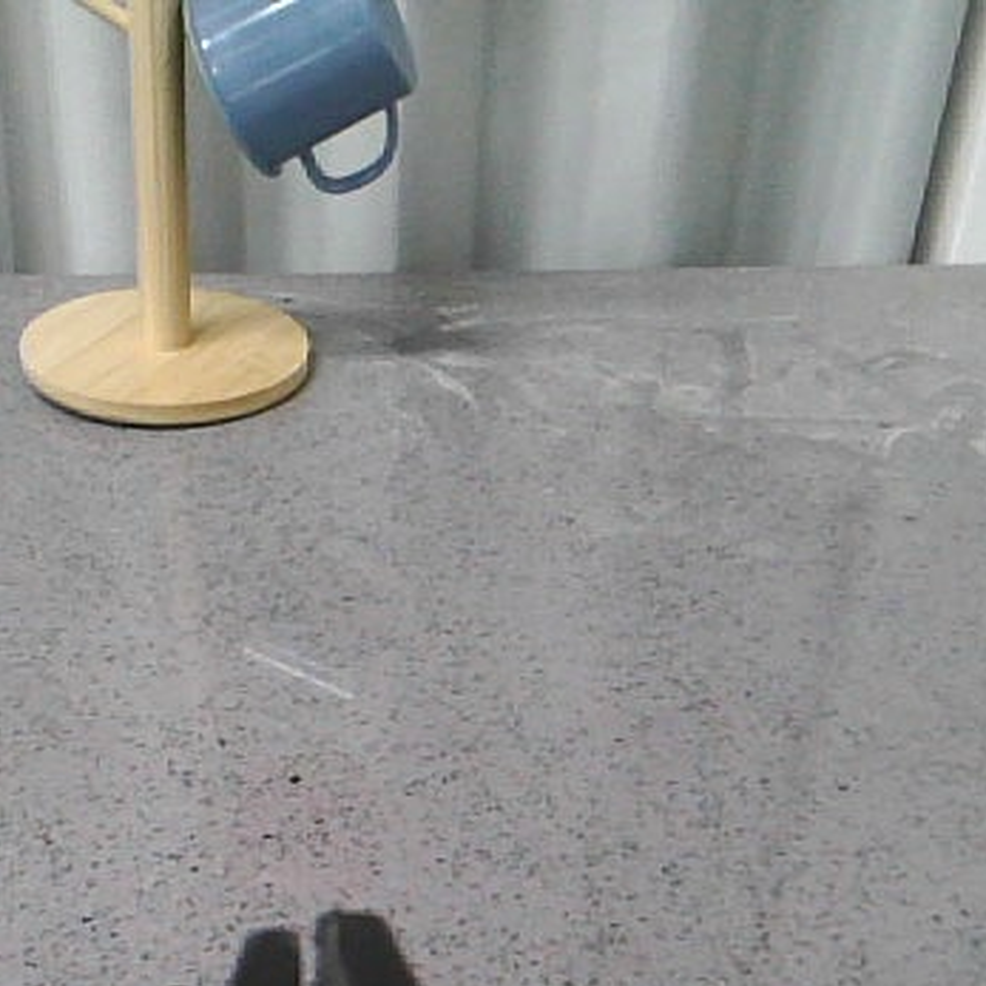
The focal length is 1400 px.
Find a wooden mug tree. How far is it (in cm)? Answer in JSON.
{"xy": [166, 353], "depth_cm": 60.0}
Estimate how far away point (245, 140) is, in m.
0.53
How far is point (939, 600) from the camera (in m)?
0.46
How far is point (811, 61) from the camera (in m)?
0.72
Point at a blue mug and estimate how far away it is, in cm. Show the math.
Pixel: (294, 69)
Endpoints: (217, 96), (402, 96)
Size in the image = 402 - 217 = 185 px
Real size ≈ 7.1 cm
Distance = focal length · real size / size in the image = 1400 · 7.1 / 185 = 53.7 cm
